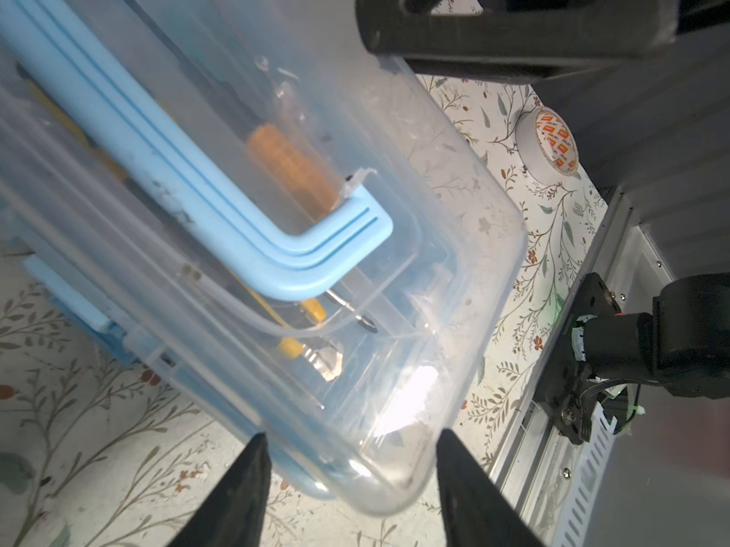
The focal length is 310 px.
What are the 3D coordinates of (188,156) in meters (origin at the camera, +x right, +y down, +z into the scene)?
(-0.045, -0.028, 0.076)

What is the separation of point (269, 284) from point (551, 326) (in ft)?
1.207

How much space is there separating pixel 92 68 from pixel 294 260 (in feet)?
0.209

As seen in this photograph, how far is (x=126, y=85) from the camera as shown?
74 millimetres

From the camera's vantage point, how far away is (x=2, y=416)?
13.7 cm

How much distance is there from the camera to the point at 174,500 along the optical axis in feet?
0.529

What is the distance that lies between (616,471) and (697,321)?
0.193 meters

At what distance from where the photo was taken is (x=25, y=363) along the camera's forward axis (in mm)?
145

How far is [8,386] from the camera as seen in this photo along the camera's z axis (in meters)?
0.140

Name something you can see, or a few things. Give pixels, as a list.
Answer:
- tape roll (550, 141)
- orange-handled screwdriver (292, 170)

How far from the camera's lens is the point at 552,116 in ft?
1.388

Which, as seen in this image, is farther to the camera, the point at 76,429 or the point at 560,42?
the point at 76,429

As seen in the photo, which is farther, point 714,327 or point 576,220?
point 576,220

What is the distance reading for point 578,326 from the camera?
0.356 meters

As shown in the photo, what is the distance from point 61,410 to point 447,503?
0.611 ft

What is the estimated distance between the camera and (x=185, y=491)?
165mm

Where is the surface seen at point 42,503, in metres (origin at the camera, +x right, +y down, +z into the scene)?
(-0.152, 0.101, 0.138)

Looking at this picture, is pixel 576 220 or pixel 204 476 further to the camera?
pixel 576 220
